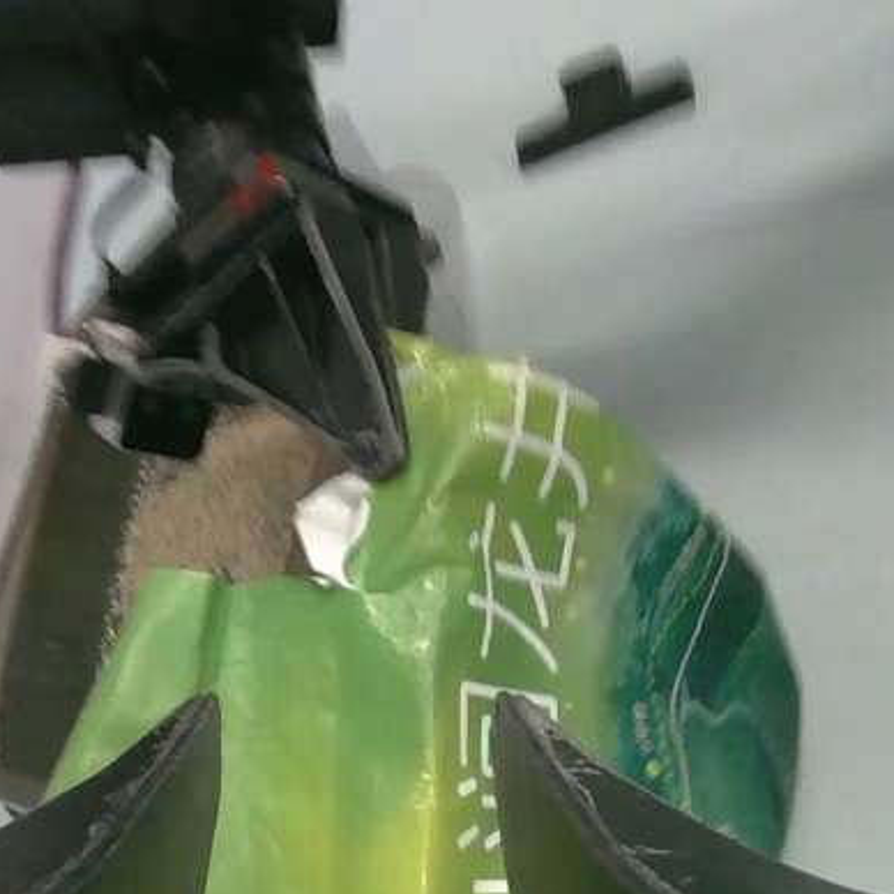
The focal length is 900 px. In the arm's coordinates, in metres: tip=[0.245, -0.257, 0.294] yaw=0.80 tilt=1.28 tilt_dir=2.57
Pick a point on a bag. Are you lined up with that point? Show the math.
Bag: pixel (535, 563)
Going straight down, the gripper lands at: (733, 791)
Error right in the image ≈ -0.012 m
Error up in the image ≈ 0.053 m
Image right, in the arm's axes = (cos(yaw), sin(yaw)) = (cos(0.80), sin(0.80)) = (0.697, 0.717)
Image up, in the arm's axes = (-sin(yaw), cos(yaw)) = (-0.717, 0.697)
Move = error right * image right + error up * image up = -0.012 * (0.697, 0.717) + 0.053 * (-0.717, 0.697) = (-0.046, 0.028) m
Goal = tip + move = (0.245, -0.257) + (-0.046, 0.028) = (0.199, -0.229) m
Distance to move = sqrt((-0.046)^2 + 0.028^2) = 0.054 m
Lined up (within 0.02 m)? 0.054 >= 0.02, so no
